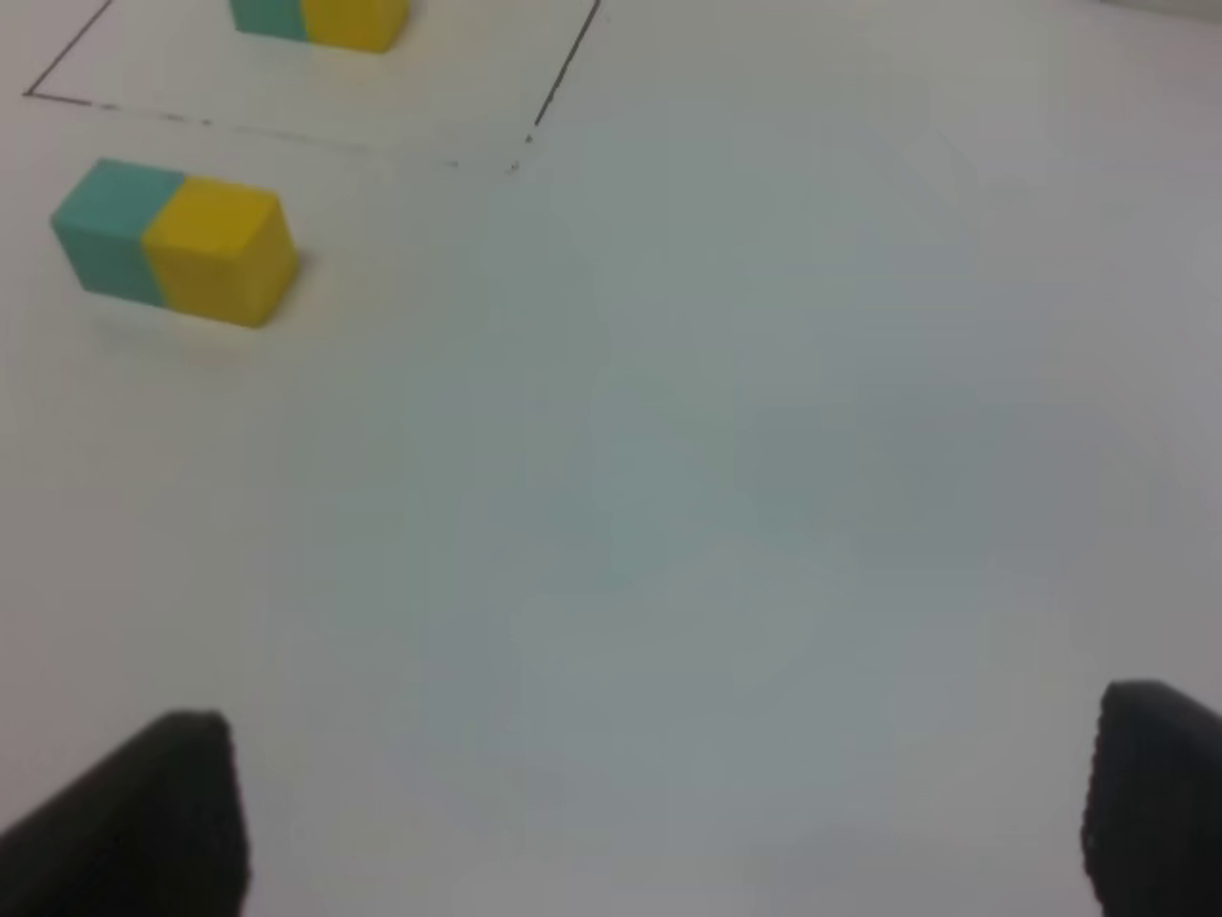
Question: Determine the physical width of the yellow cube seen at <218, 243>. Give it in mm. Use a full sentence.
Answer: The estimated width of the yellow cube seen at <218, 243> is 61 mm.

